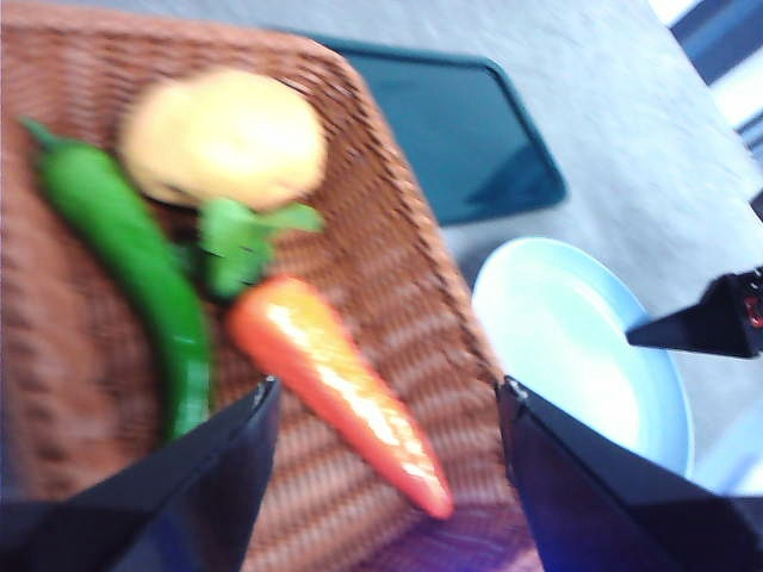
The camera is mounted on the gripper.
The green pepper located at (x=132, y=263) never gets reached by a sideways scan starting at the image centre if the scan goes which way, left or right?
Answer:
right
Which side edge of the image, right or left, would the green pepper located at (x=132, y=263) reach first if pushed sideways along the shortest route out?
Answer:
left
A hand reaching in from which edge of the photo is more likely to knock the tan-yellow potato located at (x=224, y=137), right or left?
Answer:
left
